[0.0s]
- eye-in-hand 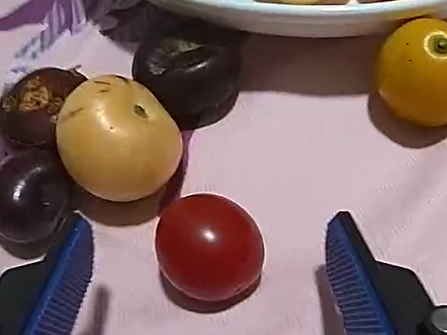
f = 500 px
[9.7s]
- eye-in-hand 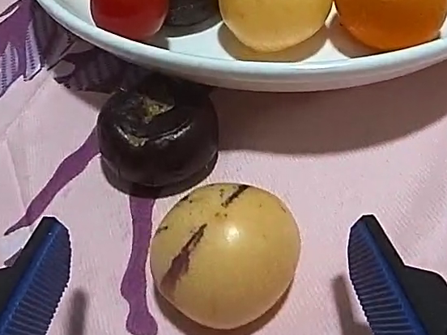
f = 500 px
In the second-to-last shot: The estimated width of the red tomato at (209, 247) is 0.029 m.
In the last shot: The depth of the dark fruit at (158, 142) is 0.154 m.
